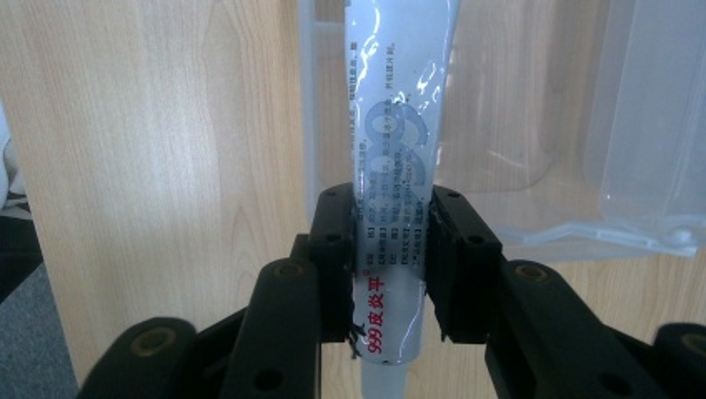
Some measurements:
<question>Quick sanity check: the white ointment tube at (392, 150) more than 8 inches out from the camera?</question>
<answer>No.</answer>
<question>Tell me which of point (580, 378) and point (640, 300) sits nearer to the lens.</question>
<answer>Point (580, 378).</answer>
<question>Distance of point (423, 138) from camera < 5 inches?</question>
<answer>Yes.</answer>
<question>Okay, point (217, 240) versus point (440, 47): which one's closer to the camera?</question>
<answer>Point (440, 47).</answer>
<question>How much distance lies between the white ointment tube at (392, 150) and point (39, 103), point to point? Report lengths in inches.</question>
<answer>9.2 inches.</answer>
